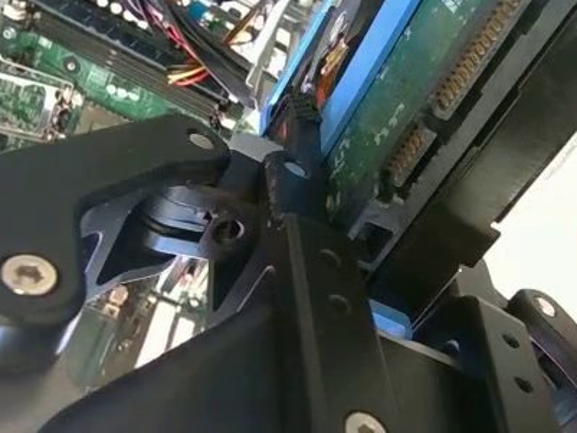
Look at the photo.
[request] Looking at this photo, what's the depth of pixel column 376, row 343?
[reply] 7.7 centimetres
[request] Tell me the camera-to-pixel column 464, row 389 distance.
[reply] 8.7 centimetres
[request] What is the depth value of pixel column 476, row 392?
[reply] 8.3 centimetres
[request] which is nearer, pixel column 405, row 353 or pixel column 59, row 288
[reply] pixel column 59, row 288
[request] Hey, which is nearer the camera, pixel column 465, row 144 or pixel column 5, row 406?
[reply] pixel column 5, row 406
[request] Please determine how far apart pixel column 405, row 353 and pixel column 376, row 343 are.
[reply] 1.4 centimetres
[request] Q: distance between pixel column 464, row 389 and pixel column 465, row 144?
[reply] 3.9 centimetres
